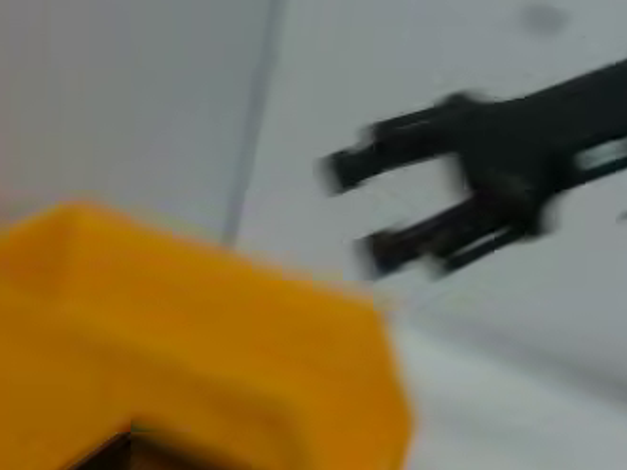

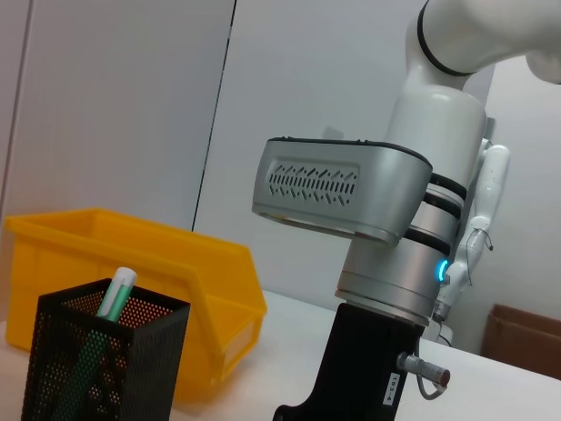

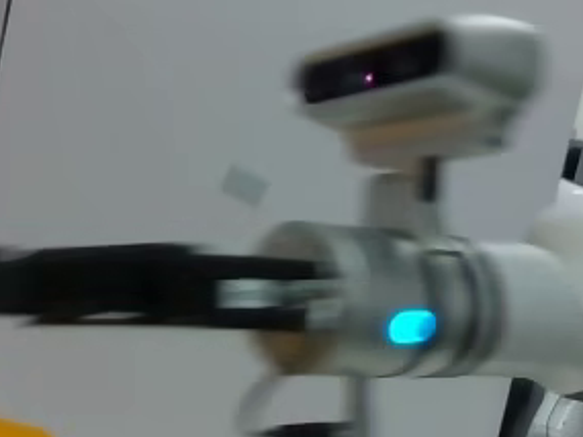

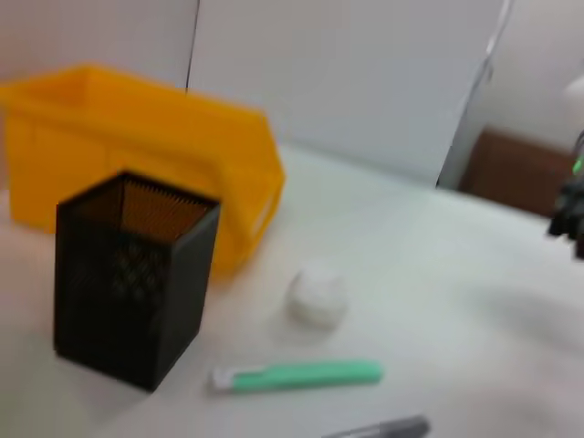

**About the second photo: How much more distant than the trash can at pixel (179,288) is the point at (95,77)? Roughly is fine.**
17 centimeters

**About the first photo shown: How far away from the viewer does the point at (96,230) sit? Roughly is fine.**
63 centimeters

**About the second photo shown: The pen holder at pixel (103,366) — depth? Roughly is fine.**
33 centimeters

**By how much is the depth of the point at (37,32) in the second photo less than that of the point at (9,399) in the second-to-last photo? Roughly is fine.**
36 centimeters

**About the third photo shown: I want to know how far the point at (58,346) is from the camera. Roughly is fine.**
89 centimeters

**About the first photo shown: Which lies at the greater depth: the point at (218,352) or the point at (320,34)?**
the point at (320,34)

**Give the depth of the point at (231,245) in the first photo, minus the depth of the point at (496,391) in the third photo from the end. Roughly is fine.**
31 centimeters

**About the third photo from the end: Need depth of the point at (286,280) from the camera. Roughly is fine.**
89 centimeters

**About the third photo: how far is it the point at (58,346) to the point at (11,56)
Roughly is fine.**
21 centimeters

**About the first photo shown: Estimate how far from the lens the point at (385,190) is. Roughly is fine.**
91 centimeters

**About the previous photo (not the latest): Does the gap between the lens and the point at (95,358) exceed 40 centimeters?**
yes

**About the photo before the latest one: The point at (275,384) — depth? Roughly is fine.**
86 centimeters

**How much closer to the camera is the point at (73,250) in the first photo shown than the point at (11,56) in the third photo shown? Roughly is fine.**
27 centimeters

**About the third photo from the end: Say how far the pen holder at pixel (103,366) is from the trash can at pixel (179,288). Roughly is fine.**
12 centimeters

